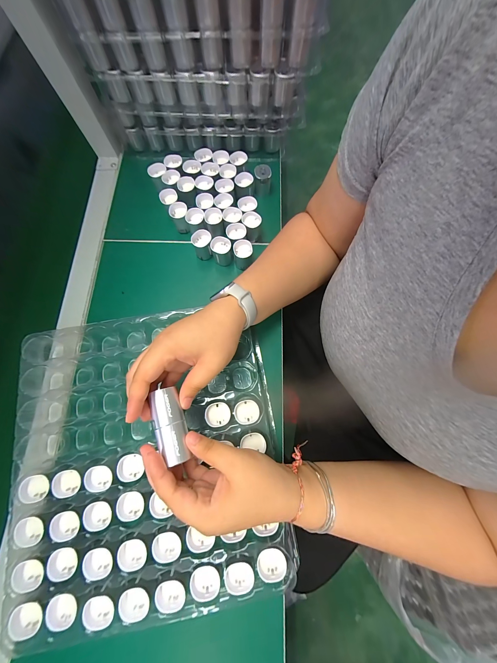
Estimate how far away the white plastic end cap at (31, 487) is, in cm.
27.0
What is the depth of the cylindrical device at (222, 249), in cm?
36.4
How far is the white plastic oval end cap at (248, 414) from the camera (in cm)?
29.0
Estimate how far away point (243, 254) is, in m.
0.348
